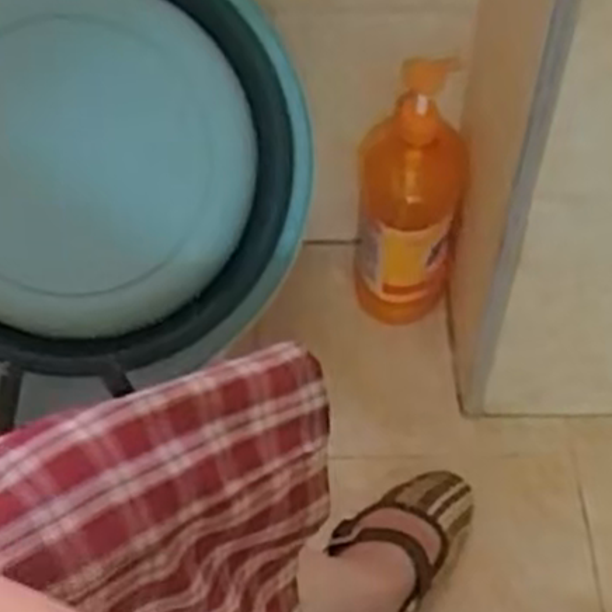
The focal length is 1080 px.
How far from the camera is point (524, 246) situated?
0.871 metres

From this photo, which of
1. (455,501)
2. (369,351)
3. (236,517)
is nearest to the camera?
(236,517)

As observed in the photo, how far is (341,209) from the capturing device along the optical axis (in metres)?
1.154

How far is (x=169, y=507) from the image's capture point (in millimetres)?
499

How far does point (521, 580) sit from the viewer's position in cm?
93.0

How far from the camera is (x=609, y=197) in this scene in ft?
2.719

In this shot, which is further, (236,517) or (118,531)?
(236,517)

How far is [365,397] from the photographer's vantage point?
1.037 metres

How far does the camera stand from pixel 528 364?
971 millimetres

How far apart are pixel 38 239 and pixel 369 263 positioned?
1.169 ft

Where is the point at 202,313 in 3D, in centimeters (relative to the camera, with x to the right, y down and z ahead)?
(-8.3, 0.7, 86.5)

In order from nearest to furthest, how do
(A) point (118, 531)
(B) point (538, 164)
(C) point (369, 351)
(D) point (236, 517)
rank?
(A) point (118, 531), (D) point (236, 517), (B) point (538, 164), (C) point (369, 351)

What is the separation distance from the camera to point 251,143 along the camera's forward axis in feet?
2.855

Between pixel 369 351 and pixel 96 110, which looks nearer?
pixel 96 110

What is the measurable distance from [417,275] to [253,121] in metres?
0.259

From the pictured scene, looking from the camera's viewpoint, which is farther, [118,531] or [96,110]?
[96,110]

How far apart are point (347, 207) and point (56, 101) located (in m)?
0.386

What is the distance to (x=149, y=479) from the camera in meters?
0.493

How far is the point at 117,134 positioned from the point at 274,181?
13.0cm

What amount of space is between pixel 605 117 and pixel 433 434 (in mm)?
358

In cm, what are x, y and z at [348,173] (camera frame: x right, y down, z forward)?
(4.4, -13.6, 112.8)

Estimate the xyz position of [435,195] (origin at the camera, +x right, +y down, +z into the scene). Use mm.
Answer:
(116, -98, 977)
